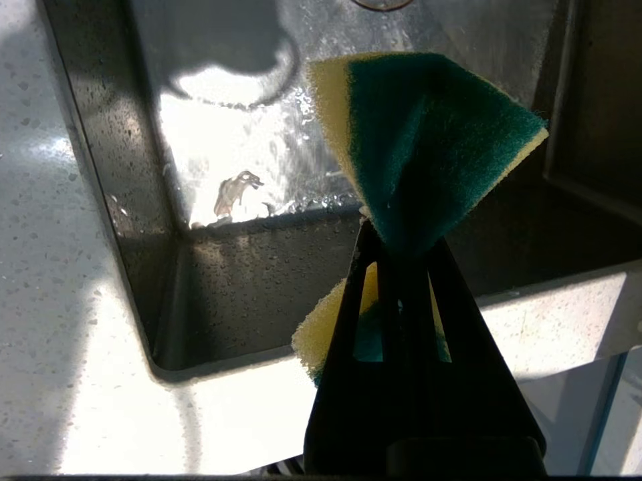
Question: Camera-to-surface at x=545, y=57 range?
Options: 50.8 cm | 95.9 cm | 26.9 cm | 14.3 cm
Answer: 50.8 cm

Question: Given the surface at x=518, y=213 and the surface at x=58, y=152, return the one closer to the camera.
Options: the surface at x=58, y=152 | the surface at x=518, y=213
Answer: the surface at x=58, y=152

Question: Guess how far the surface at x=254, y=97 is from the lens.
Options: 63.6 cm | 91.6 cm | 44.1 cm
Answer: 44.1 cm

Question: Which object, the surface at x=507, y=30 or the surface at x=36, y=197, has more distance to the camera?
Options: the surface at x=36, y=197 | the surface at x=507, y=30
Answer: the surface at x=507, y=30

